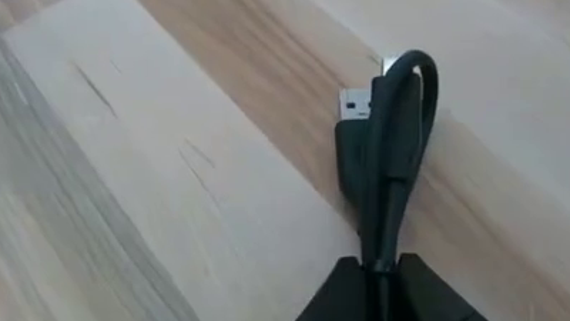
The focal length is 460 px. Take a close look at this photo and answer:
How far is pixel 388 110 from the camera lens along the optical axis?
0.323 ft

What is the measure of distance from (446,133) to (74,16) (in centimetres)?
11.5

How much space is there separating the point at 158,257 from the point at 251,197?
0.026 meters

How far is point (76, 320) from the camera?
10.5 centimetres

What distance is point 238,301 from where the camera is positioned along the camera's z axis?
0.319ft

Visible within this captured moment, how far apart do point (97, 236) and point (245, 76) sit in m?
0.055

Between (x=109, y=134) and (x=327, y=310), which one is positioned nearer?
(x=327, y=310)

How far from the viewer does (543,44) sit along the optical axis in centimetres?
11.4

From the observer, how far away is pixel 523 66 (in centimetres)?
11.1

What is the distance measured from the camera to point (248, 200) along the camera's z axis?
0.106 meters

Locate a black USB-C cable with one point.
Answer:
[389,126]

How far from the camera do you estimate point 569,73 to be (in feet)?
0.353

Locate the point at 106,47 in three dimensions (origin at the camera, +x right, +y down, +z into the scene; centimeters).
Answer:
(-5.1, -3.2, 13.9)

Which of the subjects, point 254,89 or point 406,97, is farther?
point 254,89

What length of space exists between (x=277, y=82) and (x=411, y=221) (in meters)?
0.052

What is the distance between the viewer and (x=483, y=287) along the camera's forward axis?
8.9 cm

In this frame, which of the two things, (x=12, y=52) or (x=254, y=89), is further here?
(x=12, y=52)

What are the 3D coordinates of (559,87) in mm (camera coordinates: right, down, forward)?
(66, -17, 106)
